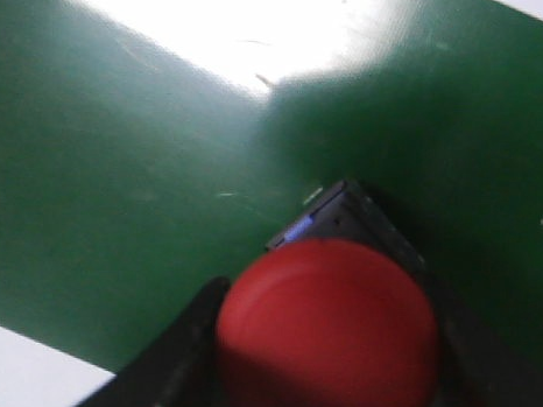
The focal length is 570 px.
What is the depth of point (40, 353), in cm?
25.2
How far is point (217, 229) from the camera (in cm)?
17.3
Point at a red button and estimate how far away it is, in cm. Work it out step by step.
Pixel: (325, 346)
Opposite edges: (218, 347), (438, 347)
Size in pixels = 438 - 218 = 220 px
Physical size ≈ 3.5 cm
Distance from the camera = focal length × physical size / size in pixels = 570 × 3.5 / 220 = 9.1 cm
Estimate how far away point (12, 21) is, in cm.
16.7
